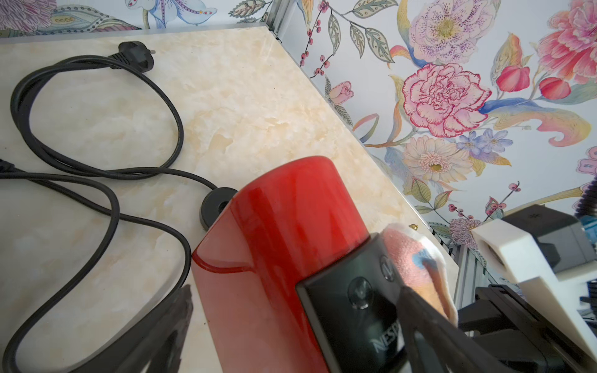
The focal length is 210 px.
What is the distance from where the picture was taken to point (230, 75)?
1.284ft

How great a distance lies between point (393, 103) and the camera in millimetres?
487

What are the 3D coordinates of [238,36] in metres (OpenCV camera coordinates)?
(-0.123, -0.293, 0.450)

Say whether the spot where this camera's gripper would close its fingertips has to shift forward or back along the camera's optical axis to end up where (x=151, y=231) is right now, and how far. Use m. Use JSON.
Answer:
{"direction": "forward", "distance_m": 0.142}

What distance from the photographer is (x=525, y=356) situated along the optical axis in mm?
137

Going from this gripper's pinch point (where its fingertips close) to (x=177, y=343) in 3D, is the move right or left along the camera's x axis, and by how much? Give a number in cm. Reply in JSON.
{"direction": "left", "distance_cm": 4.8}

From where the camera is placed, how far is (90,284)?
19.8 centimetres

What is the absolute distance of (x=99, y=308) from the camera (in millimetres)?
195

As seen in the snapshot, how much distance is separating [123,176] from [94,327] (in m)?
0.140

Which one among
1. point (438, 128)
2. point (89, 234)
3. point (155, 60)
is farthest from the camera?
point (438, 128)

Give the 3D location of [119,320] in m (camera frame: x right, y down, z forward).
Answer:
(-0.167, 0.123, 0.197)

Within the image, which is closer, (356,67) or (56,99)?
(56,99)

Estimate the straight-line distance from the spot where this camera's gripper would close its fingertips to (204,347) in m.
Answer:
0.191

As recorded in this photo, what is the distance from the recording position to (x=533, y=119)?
362 millimetres

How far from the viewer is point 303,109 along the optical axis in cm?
45.1

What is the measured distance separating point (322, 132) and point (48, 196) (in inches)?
15.91

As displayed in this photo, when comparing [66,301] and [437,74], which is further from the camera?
[437,74]

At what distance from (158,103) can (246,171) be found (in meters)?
0.153

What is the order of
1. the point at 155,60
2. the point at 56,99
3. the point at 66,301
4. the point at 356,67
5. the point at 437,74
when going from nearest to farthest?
the point at 66,301
the point at 56,99
the point at 155,60
the point at 437,74
the point at 356,67

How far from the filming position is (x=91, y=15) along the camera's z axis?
1.006 ft

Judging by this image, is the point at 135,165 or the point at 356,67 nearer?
the point at 135,165

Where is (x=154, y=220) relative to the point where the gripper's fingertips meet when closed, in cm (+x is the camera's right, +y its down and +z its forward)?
(-16.4, -0.8, 14.7)

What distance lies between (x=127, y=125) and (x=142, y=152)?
1.64 inches

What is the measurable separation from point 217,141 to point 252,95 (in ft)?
0.415

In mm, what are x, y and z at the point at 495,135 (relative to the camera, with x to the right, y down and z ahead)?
(384, -84, 402)

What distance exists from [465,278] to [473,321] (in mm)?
402

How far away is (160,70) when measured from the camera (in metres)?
0.327
